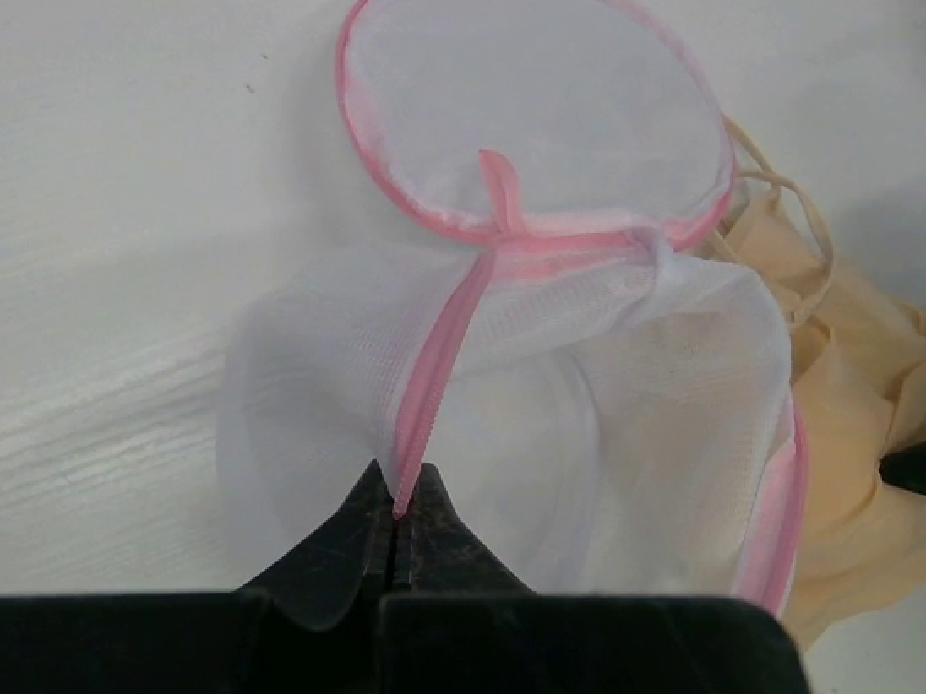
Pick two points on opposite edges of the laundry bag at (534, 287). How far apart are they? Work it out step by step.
True size ~ 16.6 cm
Endpoints: (305, 271), (775, 304)
Size in the image = sqrt((775 - 305)**2 + (304 - 271)**2) = 471 px
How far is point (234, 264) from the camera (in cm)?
25.3
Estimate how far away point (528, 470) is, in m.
0.276
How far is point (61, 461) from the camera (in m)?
0.238
